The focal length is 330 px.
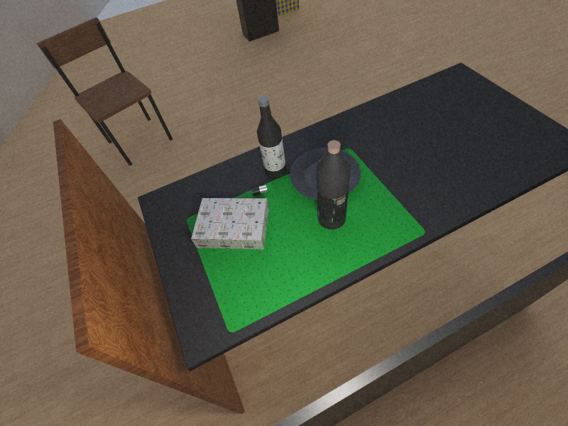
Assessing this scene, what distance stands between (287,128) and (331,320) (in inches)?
61.60

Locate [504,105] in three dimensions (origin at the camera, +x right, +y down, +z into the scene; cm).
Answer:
(83.8, -40.9, 125.7)

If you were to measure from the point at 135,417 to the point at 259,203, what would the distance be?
1.327 m

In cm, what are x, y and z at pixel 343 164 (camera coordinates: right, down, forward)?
(14.8, -12.0, 81.9)

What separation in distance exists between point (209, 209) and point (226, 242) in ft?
0.425

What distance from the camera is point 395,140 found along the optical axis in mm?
1207

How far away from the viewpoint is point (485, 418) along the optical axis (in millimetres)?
1458

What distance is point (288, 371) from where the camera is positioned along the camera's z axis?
1645 mm

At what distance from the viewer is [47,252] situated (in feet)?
7.248

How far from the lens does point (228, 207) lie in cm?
103.4

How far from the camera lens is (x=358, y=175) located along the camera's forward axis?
1.108 metres

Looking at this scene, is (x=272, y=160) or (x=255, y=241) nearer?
(x=255, y=241)

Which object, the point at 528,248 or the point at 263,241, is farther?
the point at 528,248

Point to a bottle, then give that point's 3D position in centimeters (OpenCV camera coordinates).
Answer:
[332, 187], at (12.5, -6.7, 85.0)

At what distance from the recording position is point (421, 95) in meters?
1.338

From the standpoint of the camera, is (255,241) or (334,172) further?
(255,241)

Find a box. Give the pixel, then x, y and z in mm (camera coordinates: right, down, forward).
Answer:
[231,224], at (-157, 33, 997)

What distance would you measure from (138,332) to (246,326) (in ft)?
0.860

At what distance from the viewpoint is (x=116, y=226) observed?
930 millimetres
